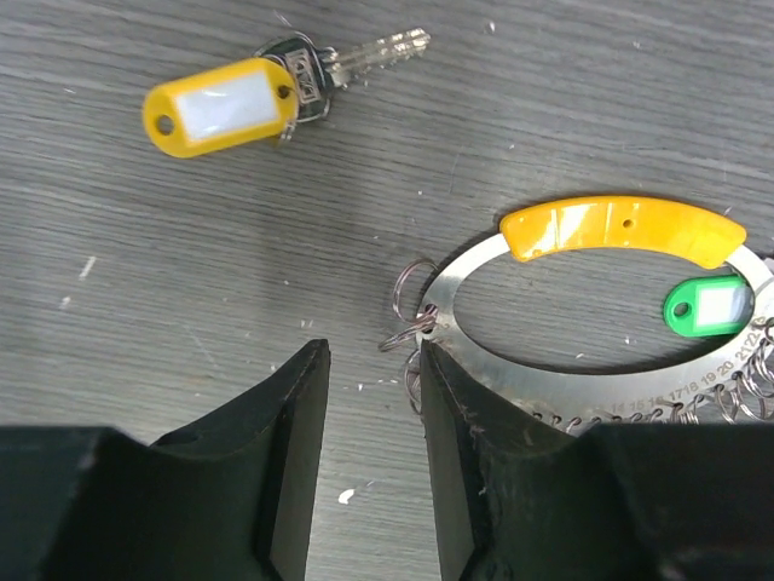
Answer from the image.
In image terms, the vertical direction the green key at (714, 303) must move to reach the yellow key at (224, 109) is up.
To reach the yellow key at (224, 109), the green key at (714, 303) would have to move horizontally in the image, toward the left.
